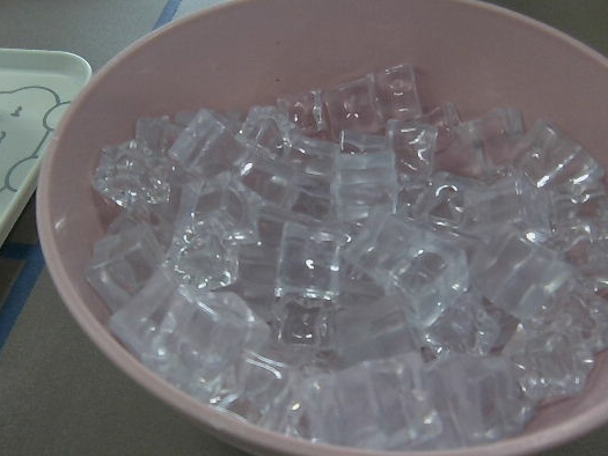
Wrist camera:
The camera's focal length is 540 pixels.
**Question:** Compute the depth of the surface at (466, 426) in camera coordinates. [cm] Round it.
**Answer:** About 14 centimetres from the camera.

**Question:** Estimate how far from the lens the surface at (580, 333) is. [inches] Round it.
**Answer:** Close to 7 inches.

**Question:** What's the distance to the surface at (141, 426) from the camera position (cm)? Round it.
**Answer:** Approximately 21 centimetres.

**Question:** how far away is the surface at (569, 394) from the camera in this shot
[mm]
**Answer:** I'd estimate 159 millimetres.

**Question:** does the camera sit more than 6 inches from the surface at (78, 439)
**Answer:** Yes.

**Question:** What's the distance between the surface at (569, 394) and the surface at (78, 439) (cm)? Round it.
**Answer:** The distance is about 17 centimetres.

